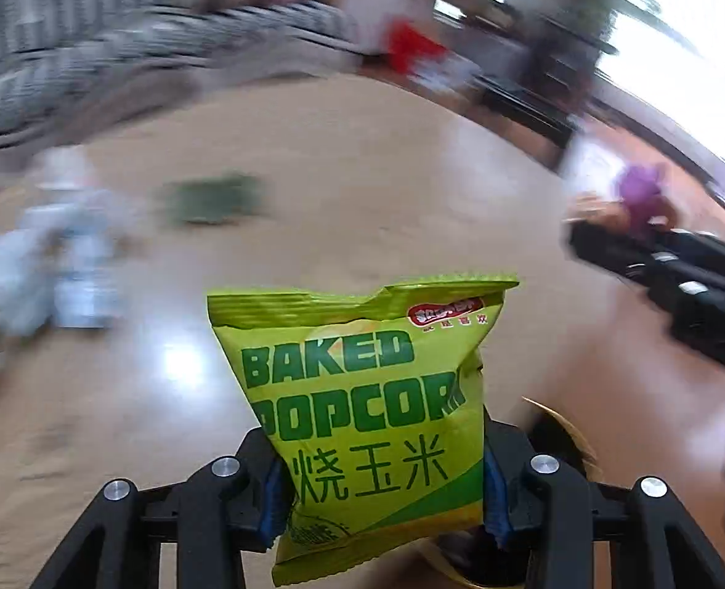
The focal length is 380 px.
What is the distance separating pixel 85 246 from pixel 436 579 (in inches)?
23.83

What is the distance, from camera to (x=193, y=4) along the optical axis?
0.707 meters

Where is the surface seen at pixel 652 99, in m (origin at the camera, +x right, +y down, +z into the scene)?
(2.487, -1.721, 2.242)

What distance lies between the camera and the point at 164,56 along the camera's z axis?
25.16 inches

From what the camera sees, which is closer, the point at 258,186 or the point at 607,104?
the point at 258,186

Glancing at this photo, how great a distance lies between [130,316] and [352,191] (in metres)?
0.220

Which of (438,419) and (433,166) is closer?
(438,419)

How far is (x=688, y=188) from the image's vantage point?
6.761ft

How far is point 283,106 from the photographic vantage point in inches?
18.05

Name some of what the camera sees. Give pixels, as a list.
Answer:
- toy (642,193)

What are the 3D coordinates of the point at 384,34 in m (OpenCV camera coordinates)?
(0.109, -1.558, 1.883)

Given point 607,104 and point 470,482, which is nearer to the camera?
point 470,482

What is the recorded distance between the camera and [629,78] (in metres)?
2.272

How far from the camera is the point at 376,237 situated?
12.05 inches

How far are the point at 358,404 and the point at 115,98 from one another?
0.886 metres

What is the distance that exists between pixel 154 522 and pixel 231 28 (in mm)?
997

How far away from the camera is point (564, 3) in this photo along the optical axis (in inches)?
65.17

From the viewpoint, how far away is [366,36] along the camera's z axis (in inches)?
71.83
